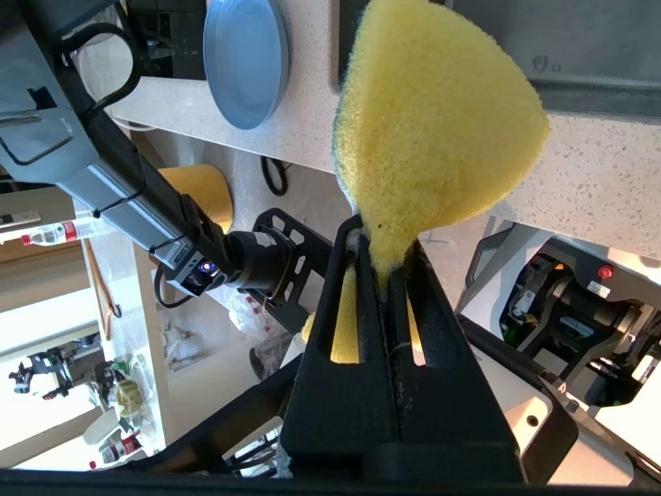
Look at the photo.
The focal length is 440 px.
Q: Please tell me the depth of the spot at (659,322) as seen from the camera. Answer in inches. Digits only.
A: 39.7
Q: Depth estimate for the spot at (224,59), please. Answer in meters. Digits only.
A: 0.690
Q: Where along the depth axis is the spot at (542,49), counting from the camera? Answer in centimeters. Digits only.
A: 55.6
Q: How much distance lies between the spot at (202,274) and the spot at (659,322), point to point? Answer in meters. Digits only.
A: 1.028
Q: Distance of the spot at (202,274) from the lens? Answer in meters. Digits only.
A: 0.577
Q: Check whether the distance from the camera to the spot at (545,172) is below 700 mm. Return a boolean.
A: True
